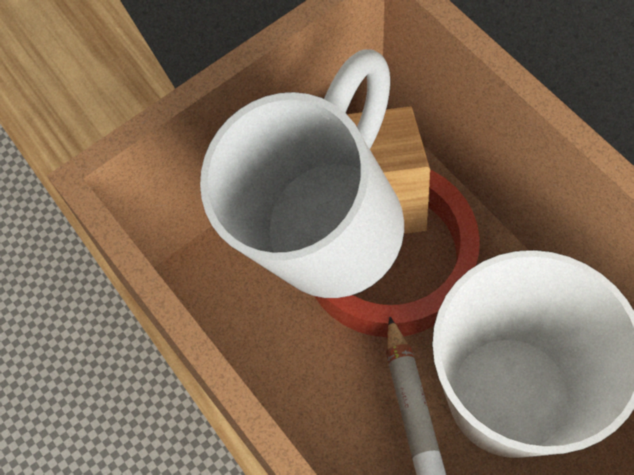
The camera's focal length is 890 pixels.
The picture puts the mug seen at [308, 184] at a depth of 426 millimeters.
Along the camera's viewing axis, the spot at pixel [408, 244] is 502 millimeters out.
Looking at the spot at pixel [169, 415] and the spot at pixel [509, 413], what sits nearer the lens is the spot at pixel [509, 413].
In terms of distance to the camera, between the spot at pixel [227, 176] and the cup seen at [536, 355] the larger belongs to the cup seen at [536, 355].
